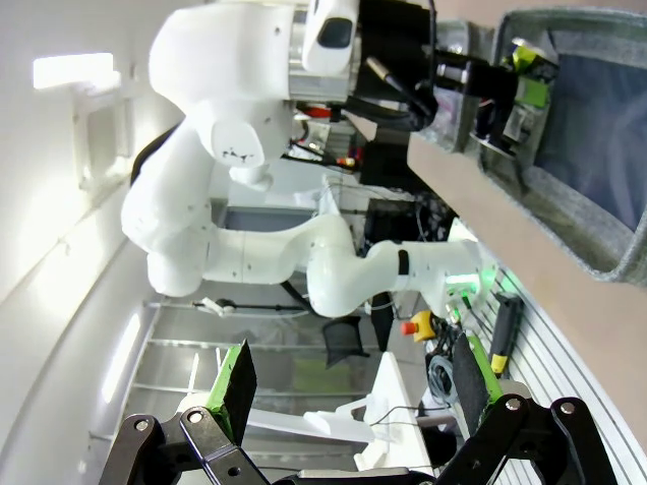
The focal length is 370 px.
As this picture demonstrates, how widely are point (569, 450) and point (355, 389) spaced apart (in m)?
3.49

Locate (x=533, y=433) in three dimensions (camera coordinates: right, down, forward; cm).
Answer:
(6.0, 5.4, 8.5)

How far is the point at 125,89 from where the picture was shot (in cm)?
283.2

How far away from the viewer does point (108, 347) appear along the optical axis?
2.72 metres

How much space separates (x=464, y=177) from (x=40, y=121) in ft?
7.63

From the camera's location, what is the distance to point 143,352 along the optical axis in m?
3.17

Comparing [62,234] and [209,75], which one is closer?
[209,75]

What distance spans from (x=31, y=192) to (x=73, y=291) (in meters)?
0.79

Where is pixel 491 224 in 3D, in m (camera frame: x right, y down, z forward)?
(0.263, -0.029, 0.546)

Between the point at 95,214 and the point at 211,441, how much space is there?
2968 mm

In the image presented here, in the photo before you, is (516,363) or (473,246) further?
(473,246)

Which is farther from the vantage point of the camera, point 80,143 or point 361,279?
point 80,143

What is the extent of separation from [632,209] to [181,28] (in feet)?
1.46

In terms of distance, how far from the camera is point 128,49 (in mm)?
2799

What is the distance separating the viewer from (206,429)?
9.2 cm

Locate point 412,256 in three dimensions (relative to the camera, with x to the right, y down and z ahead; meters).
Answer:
(0.192, 0.030, 0.795)

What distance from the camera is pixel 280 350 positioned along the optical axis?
11.771 feet

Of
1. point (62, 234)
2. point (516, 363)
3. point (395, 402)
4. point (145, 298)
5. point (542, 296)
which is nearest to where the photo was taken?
point (542, 296)

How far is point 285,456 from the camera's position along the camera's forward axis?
2403mm

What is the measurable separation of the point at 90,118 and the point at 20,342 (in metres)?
1.66

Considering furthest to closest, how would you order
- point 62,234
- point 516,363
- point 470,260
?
point 62,234 → point 470,260 → point 516,363

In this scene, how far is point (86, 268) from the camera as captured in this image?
2.37m

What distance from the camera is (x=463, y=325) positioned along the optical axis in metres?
0.81
